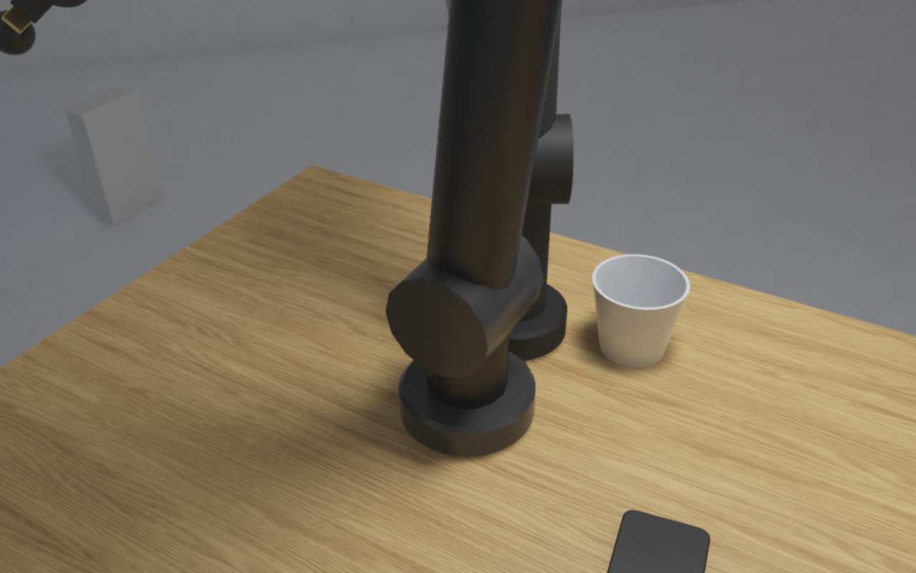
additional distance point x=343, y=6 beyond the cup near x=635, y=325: 9.3 ft
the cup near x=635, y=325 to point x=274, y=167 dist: 7.0 ft
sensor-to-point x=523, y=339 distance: 2.7 ft
